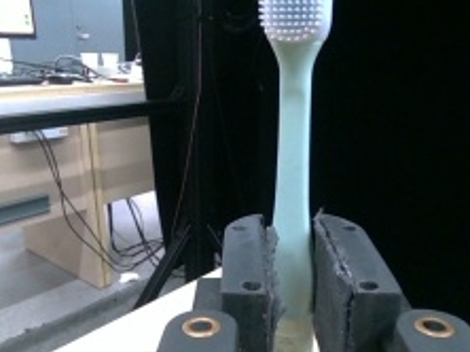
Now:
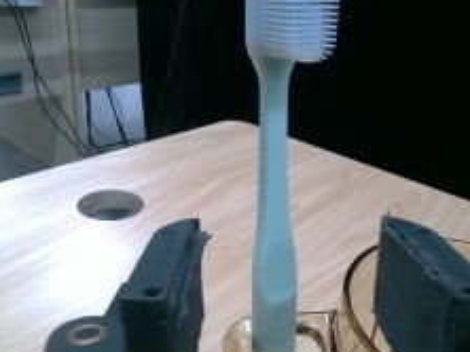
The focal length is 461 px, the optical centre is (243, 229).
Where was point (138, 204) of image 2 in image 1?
out of view
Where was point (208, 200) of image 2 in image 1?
out of view
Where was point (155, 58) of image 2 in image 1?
[170, 170]
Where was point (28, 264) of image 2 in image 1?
out of view
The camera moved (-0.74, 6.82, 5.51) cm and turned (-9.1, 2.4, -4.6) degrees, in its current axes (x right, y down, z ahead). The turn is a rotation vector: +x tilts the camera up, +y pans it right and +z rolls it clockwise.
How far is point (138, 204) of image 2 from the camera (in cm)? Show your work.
Match in image 1: out of view, so can't triangulate
Estimated depth ≈ 35.6 cm
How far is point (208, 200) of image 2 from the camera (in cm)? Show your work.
Match in image 1: out of view, so can't triangulate
Estimated depth ≈ 37.2 cm
